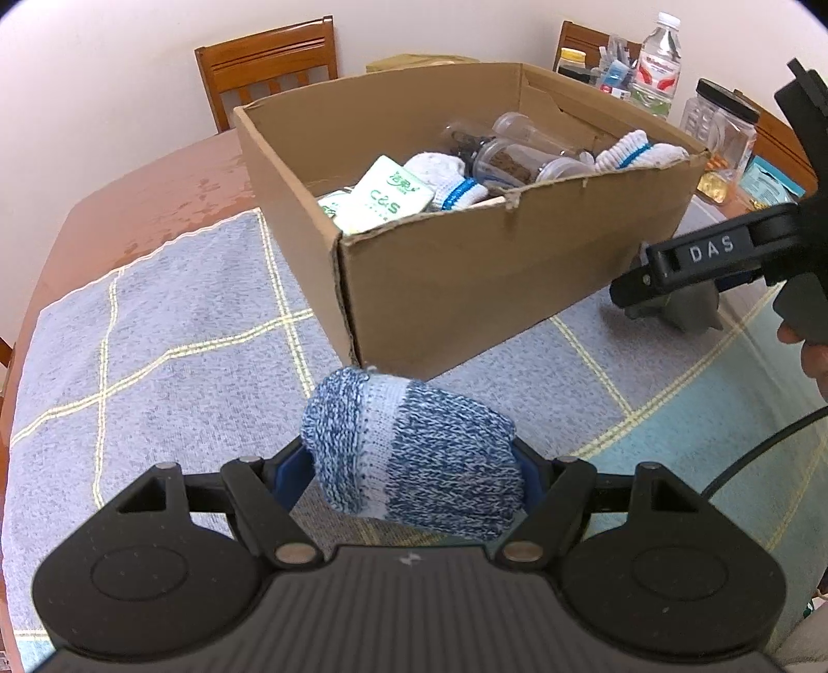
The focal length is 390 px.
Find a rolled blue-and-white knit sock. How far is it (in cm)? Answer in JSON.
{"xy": [414, 456], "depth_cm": 11.9}
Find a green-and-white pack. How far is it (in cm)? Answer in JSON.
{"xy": [388, 197], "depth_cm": 23.9}
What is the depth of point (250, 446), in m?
0.183
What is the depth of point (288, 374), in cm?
21.1
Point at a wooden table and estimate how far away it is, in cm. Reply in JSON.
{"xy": [156, 192], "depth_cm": 37.9}
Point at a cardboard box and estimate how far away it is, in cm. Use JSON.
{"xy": [466, 280], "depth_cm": 15.2}
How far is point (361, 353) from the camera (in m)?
0.160
